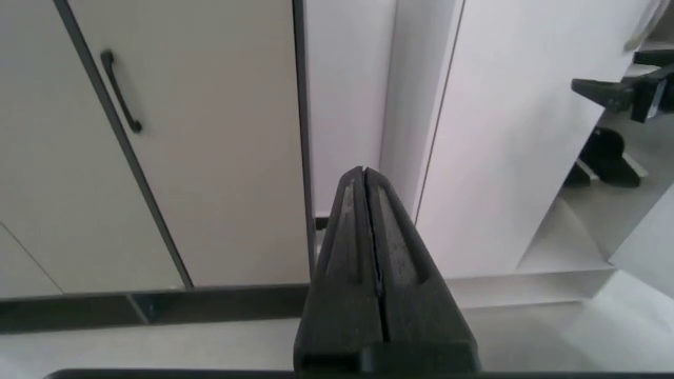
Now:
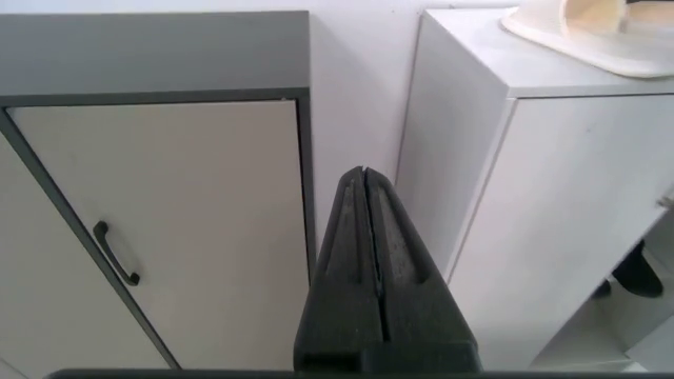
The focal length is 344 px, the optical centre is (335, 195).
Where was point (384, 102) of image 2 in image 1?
out of view
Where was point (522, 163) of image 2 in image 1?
out of view
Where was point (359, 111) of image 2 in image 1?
out of view
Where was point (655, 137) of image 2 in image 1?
out of view
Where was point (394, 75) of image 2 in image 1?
out of view
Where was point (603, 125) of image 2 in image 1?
out of view
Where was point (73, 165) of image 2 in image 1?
out of view
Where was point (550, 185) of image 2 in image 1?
out of view
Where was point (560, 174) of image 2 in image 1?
out of view
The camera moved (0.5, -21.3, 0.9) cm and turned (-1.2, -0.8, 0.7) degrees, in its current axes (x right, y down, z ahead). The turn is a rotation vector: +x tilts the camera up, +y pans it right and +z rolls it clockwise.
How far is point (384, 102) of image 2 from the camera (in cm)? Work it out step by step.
Match in image 1: out of view, so can't triangulate
Estimated depth ≈ 50.3 cm
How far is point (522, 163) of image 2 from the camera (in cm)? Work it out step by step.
Match in image 1: out of view, so can't triangulate
Estimated depth ≈ 29.2 cm
